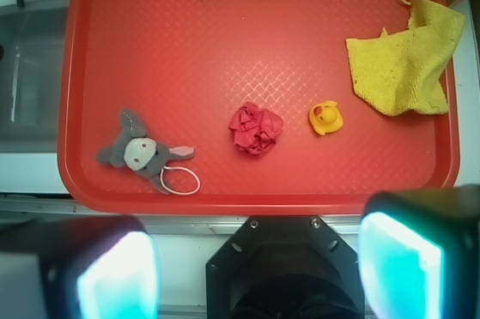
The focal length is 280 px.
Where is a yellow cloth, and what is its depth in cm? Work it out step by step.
Pixel: (401, 61)
Edges: (346, 45), (447, 64)
Span in pixels = √((447 - 346)² + (64 - 45)²) = 103 px
Actual span ≈ 10.4 cm
Distance from the camera = focal length × actual span / span in pixels = 280 × 10.4 / 103 = 28.3 cm
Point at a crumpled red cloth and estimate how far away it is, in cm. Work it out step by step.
Pixel: (254, 129)
Edges: (232, 119), (276, 141)
Span in pixels = √((276 - 232)² + (141 - 119)²) = 49 px
Actual span ≈ 4.8 cm
Distance from the camera = focal length × actual span / span in pixels = 280 × 4.8 / 49 = 27.4 cm
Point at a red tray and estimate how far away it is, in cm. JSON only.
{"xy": [258, 201], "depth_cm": 29.2}
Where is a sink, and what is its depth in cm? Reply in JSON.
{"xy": [27, 87], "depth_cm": 31.5}
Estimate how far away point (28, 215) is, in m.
0.305
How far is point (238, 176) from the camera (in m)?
0.301
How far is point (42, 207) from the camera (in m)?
0.307
